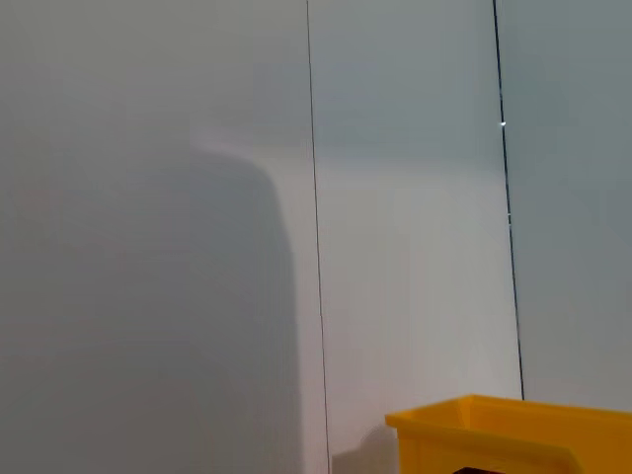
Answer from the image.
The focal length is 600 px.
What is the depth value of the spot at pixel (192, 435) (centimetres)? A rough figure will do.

52

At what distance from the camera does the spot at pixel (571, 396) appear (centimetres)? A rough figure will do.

85

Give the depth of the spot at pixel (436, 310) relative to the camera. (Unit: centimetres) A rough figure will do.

77

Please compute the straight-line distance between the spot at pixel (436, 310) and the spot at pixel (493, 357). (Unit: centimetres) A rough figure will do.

15

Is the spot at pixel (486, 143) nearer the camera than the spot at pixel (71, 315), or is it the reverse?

spot at pixel (71, 315)

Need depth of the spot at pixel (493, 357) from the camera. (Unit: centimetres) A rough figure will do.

85

